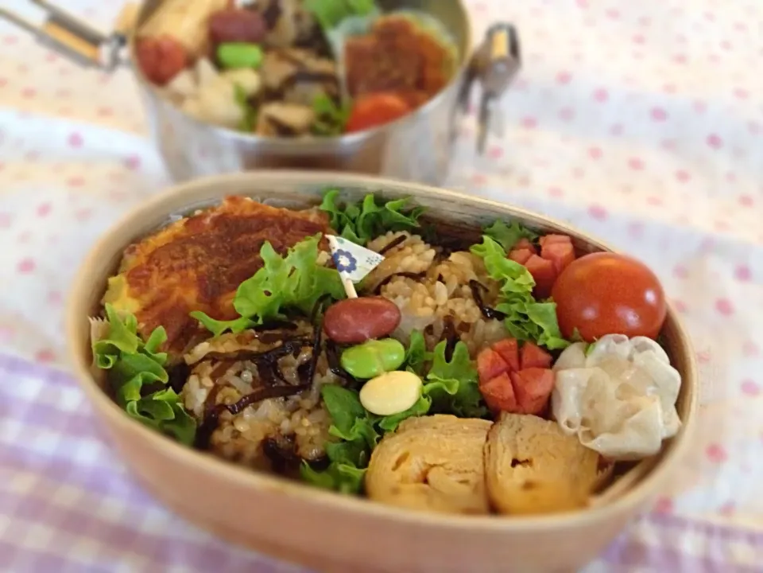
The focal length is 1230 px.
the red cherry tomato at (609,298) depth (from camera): 31.5 cm
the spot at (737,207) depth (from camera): 45.0 cm
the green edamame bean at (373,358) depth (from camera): 31.5 cm
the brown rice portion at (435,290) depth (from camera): 33.0 cm
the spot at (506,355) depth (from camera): 31.8 cm
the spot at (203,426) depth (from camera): 31.4 cm
